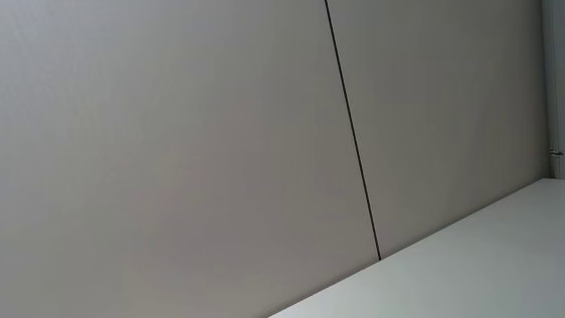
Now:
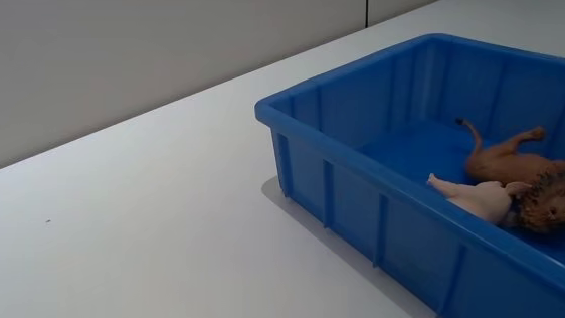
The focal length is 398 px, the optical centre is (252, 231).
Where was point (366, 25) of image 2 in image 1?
[379, 258]
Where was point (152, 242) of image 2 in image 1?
out of view
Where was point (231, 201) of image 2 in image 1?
out of view
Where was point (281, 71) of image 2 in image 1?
[300, 315]
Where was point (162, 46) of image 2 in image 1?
[198, 307]
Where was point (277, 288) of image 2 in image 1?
out of view
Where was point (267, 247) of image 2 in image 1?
out of view
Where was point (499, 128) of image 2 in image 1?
out of view
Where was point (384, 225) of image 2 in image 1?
out of view
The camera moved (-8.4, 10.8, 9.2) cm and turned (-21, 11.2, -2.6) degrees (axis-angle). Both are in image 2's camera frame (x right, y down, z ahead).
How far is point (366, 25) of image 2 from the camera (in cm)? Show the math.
Match in image 1: (379, 258)
Lens distortion: small
With the camera's turn undone = (379, 258) rotated by (21, -11.2, 2.6) degrees = (302, 114)
Shift in y = 114 - 25 = 89 px
Pixels from centre = 114 - 231 = -117 px
Depth = (focal length × move down - pixels from centre × move ahead) / shift = (398 × 10.8 - (-117) × 9.2) / 89 = (4298.4 - (-1076.4)) / 89 = 5374.8 / 89 = 60.4 cm
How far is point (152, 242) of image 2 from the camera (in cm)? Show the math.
Match in image 1: out of view, so can't triangulate
Depth ≈ 29.1 cm
